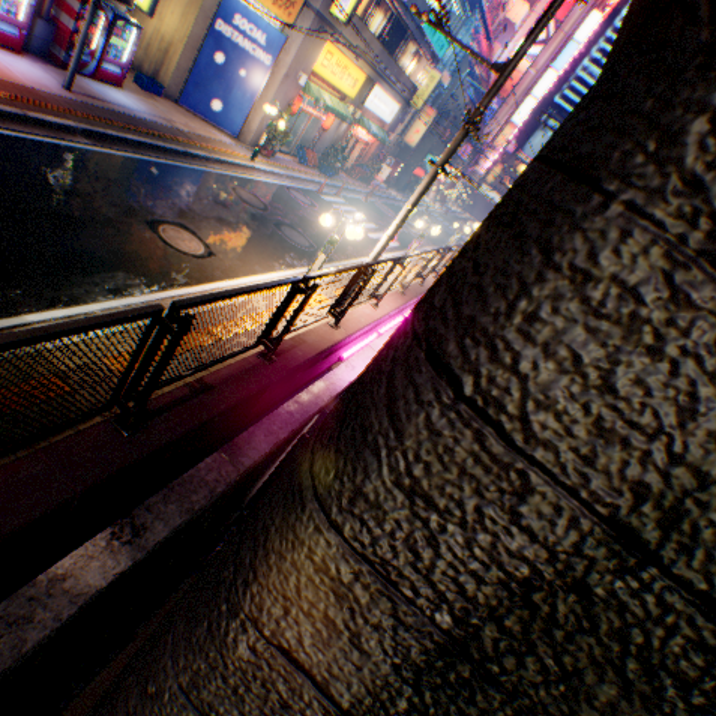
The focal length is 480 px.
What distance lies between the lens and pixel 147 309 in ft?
11.6

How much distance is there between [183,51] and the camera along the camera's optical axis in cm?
1824

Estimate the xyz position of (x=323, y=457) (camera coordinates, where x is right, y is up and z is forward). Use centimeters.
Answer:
(-8, -23, 110)

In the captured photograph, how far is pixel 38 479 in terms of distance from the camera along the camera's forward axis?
3.37 metres

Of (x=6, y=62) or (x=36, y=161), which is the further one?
(x=6, y=62)

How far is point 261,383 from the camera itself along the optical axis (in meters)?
6.03

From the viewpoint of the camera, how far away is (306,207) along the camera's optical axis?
19956 millimetres

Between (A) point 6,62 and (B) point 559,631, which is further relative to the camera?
(A) point 6,62

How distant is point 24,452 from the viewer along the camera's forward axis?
4.53 metres

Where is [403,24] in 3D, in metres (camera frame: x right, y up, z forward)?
(2.34, 17.91, 26.21)

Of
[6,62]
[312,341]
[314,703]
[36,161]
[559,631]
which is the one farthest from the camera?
[6,62]

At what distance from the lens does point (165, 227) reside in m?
10.7

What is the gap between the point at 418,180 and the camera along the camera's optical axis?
5041cm

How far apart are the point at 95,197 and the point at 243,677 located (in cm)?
1080

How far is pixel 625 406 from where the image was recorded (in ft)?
2.56

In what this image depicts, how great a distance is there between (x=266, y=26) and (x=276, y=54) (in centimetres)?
100

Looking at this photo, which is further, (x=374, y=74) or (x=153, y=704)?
(x=374, y=74)

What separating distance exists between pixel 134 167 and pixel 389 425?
1368cm

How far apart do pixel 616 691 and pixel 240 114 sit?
22.6 meters

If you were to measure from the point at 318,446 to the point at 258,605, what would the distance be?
421 mm

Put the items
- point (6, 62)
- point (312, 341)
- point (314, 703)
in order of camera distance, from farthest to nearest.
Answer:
point (6, 62) → point (312, 341) → point (314, 703)

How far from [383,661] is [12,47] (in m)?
17.3

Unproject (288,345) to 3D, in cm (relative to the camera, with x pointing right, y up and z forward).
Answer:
(-106, 18, 721)
